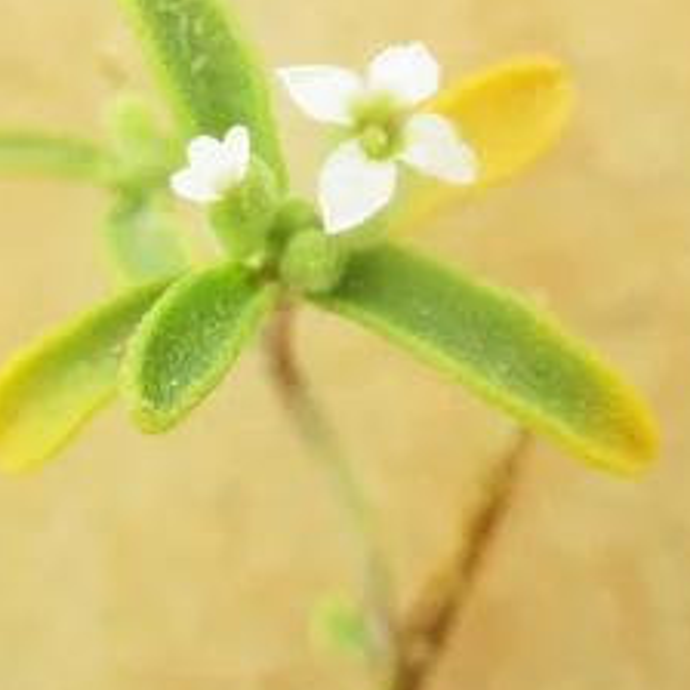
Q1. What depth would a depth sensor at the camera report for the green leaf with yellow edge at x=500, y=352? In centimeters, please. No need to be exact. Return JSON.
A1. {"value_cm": 8}

